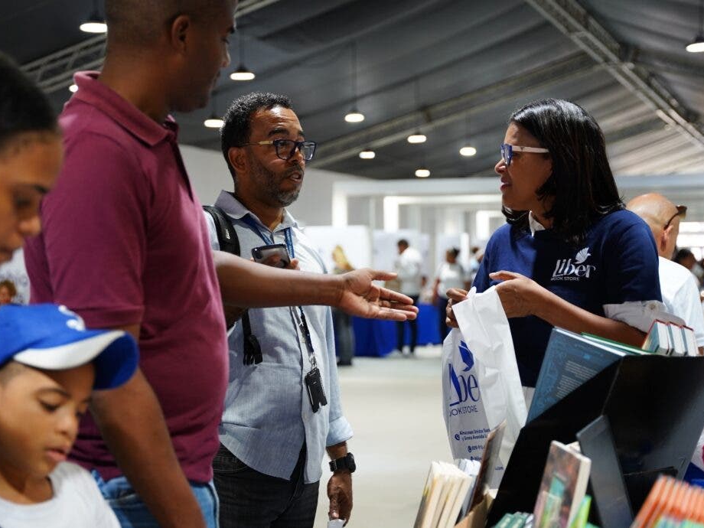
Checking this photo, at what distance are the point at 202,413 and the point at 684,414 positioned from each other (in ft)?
2.37

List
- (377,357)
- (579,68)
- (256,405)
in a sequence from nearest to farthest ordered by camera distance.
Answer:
(256,405) → (377,357) → (579,68)

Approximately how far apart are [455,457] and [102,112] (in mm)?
1185

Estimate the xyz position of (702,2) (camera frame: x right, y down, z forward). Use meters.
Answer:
(3.93, -2.93, 10.72)

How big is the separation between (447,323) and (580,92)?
15.7m

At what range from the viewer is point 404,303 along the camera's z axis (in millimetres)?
1738

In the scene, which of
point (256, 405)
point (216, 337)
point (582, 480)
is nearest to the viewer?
point (582, 480)

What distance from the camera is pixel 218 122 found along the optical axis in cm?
1311

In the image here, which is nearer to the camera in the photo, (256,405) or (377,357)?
(256,405)

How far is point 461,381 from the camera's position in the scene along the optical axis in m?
2.02

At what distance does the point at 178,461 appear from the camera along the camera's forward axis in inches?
47.6

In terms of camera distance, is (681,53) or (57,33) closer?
(57,33)

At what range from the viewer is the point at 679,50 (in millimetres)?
13879

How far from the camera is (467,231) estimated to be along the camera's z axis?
2677 cm

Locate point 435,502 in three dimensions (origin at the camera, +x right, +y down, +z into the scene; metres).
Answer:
(0.12, 0.34, 1.38)

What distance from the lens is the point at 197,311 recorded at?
1.22m

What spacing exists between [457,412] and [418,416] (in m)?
5.76

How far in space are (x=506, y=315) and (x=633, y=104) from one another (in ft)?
61.1

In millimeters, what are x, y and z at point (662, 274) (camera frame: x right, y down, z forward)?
(1041, 35, 3203)

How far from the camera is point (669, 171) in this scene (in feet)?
92.7

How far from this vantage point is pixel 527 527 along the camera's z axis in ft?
4.27

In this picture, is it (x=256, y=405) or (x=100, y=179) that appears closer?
(x=100, y=179)

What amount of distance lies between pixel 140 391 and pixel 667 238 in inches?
119
